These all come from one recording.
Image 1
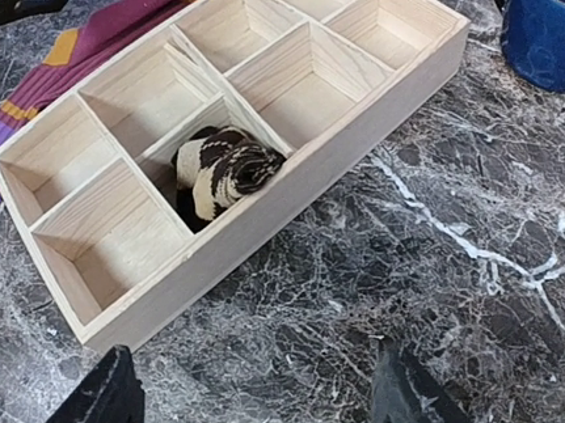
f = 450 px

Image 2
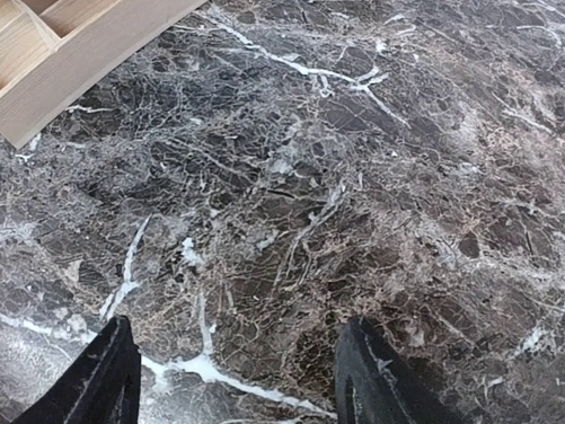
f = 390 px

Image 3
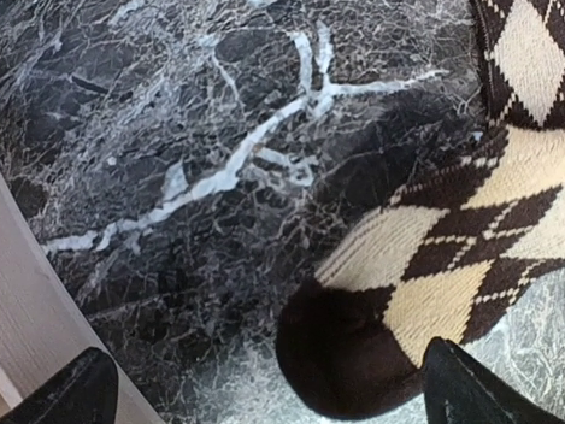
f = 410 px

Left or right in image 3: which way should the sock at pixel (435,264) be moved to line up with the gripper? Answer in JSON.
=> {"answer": "left"}
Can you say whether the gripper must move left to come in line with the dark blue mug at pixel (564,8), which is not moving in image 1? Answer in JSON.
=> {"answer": false}
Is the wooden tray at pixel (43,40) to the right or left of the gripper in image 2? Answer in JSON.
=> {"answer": "left"}
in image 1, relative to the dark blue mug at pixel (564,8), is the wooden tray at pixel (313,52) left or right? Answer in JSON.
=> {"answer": "left"}
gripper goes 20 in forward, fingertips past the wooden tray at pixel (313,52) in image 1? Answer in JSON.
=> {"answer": true}
